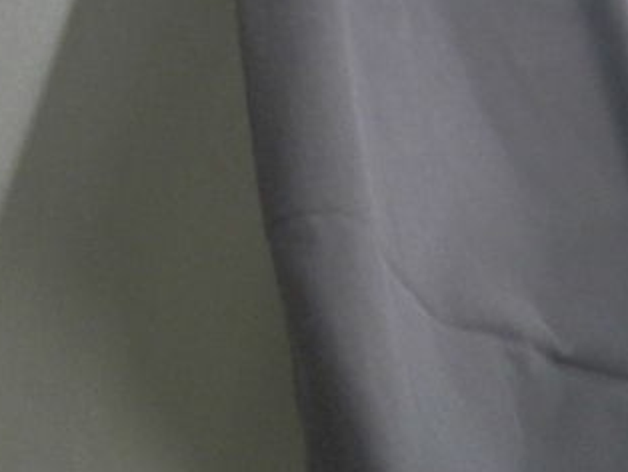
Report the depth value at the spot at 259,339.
about 9.7 inches
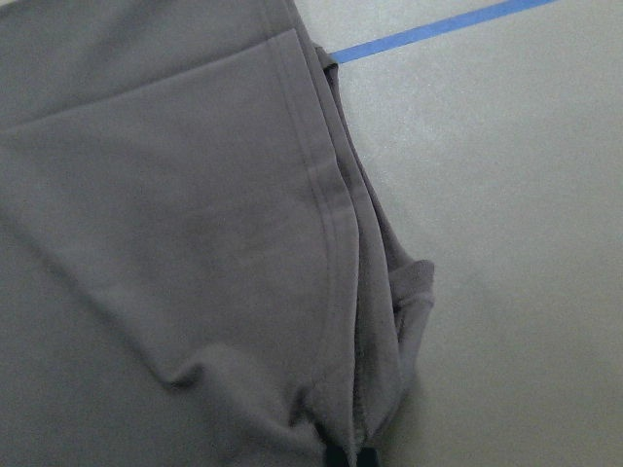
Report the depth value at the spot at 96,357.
about 9.7 inches
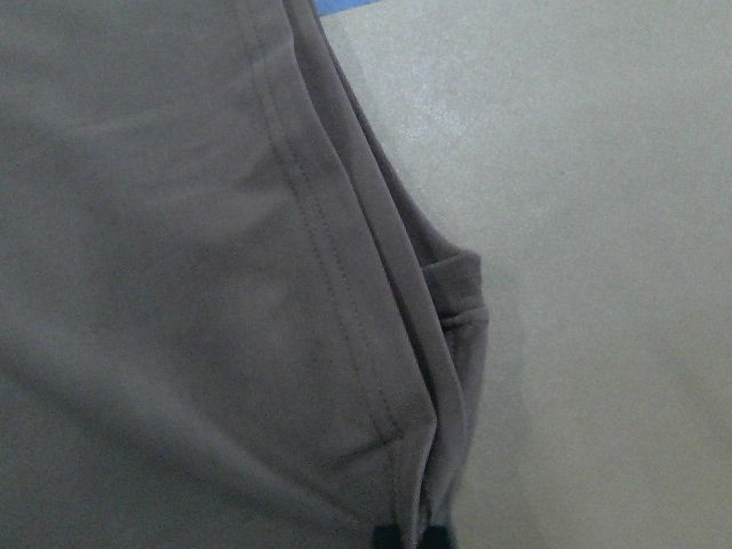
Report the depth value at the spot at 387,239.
about 7.0 inches
